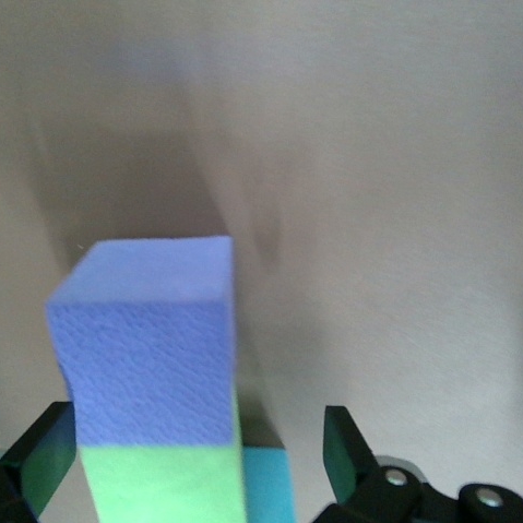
A pointer held at the purple block near 147,329 should indicate the cyan block near 271,490. Which way in the image does it aim horizontally, left or right?
right

Which should a helper touch first if told to work through the objects from left to right in this photo, the green block near 164,480 or the cyan block near 271,490?
the green block

